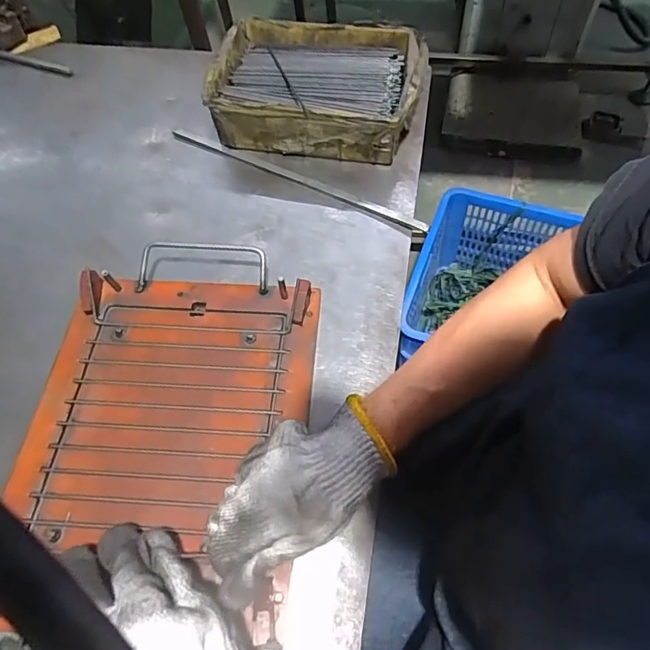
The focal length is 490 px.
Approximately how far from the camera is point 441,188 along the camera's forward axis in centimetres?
151.6

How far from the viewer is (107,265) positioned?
547mm

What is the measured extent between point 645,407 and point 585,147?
1.479 metres

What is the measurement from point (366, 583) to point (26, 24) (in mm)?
959

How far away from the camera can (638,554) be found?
8.66 inches

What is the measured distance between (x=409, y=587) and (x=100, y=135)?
698mm

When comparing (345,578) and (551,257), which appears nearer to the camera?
(551,257)

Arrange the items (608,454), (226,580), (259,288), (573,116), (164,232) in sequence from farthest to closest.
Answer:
1. (573,116)
2. (164,232)
3. (259,288)
4. (226,580)
5. (608,454)

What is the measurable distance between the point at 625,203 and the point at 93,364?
46.6 centimetres

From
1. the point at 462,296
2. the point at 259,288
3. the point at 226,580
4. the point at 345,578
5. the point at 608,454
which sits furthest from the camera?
the point at 462,296

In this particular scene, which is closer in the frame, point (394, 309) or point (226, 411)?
point (226, 411)

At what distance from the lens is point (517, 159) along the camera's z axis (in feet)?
4.845

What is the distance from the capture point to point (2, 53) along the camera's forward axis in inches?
29.87

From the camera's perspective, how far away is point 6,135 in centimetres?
67.9

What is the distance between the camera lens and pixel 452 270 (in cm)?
128.5

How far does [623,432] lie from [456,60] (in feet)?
5.420

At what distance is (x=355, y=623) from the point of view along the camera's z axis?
39.2 centimetres

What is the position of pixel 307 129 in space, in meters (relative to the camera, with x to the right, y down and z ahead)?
(-0.021, -0.233, 0.569)

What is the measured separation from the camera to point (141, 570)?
35.4 centimetres

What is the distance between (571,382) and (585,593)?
10.7cm

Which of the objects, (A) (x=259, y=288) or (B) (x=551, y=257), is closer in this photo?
(B) (x=551, y=257)

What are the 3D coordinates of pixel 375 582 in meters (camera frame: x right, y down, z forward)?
(0.062, 0.305, 0.606)

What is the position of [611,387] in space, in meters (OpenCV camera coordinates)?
(0.152, 0.032, 0.255)
